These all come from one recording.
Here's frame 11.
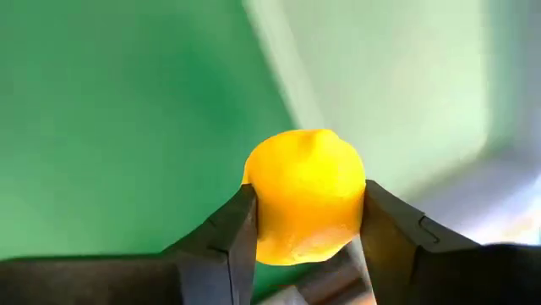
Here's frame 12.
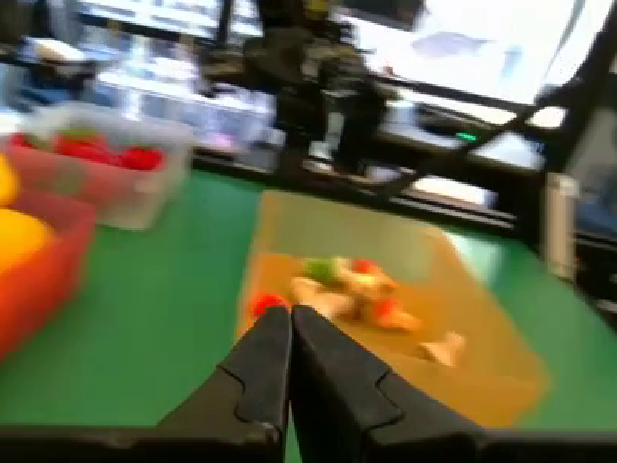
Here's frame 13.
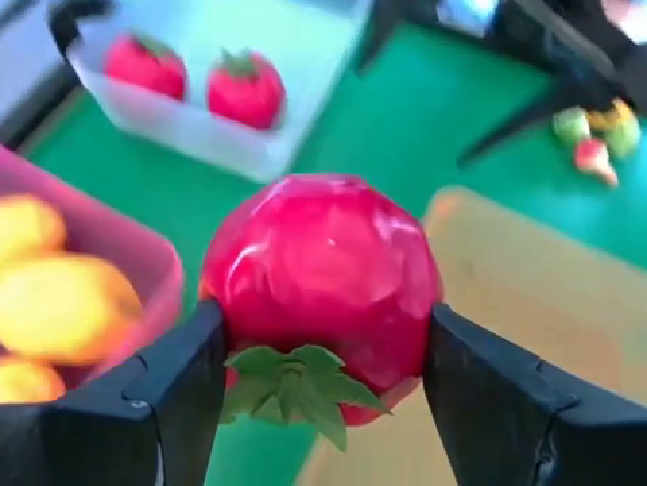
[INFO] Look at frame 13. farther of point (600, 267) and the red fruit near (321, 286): Point (600, 267).
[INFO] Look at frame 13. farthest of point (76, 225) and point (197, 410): Point (76, 225).
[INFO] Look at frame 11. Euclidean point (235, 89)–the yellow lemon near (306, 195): 11.6 cm.
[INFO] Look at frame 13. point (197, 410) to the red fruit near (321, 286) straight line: 3.4 cm.
